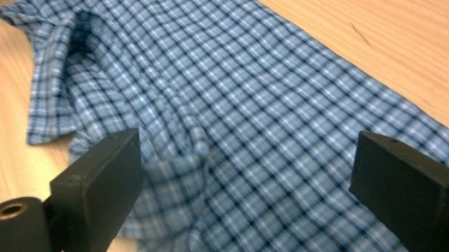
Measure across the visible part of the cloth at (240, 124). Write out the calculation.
Real size: about 22.5 cm
Edge pixels: (29, 124), (439, 124)
Size in the image = 439 - 29 = 410 px
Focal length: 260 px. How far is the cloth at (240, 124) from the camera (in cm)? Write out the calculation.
Depth = focal length * real size / size in the image = 260 * 22.5 / 410 = 14.3 cm
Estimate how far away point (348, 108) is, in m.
0.144
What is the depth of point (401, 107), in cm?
13.8
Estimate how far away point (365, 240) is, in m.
0.113
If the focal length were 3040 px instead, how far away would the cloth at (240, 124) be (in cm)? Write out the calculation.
Depth = focal length * real size / size in the image = 3040 * 22.5 / 410 = 166.8 cm
